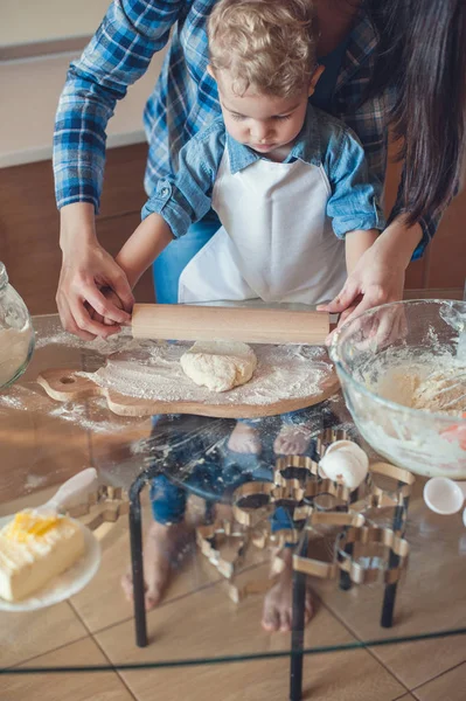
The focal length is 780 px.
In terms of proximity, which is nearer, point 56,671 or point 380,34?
point 56,671

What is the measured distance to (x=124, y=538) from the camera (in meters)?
0.78

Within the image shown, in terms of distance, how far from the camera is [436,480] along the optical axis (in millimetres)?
841

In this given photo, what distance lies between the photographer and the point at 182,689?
4.00 ft

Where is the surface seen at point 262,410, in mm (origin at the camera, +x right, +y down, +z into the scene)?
(36, 74, 957)

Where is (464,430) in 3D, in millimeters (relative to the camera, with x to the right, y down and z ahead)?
(225, 78, 757)

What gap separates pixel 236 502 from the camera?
830 mm

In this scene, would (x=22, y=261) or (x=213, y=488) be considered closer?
(x=213, y=488)

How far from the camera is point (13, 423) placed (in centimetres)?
96

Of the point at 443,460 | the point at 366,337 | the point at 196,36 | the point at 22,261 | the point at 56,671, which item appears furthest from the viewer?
the point at 22,261

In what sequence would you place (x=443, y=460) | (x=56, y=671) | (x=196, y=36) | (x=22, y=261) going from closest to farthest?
(x=56, y=671) → (x=443, y=460) → (x=196, y=36) → (x=22, y=261)

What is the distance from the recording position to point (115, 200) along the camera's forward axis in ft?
6.50

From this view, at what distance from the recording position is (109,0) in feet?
6.58

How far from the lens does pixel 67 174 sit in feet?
3.80

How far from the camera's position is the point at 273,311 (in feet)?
3.38

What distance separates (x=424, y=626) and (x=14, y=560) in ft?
1.25

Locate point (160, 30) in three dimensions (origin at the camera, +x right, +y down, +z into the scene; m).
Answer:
(-0.11, -0.47, 1.14)

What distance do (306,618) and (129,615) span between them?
16 centimetres

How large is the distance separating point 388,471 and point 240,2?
62 centimetres

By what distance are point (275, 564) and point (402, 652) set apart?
69cm

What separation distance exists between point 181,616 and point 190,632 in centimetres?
2

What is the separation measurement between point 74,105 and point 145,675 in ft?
2.95

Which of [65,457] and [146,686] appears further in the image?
[146,686]
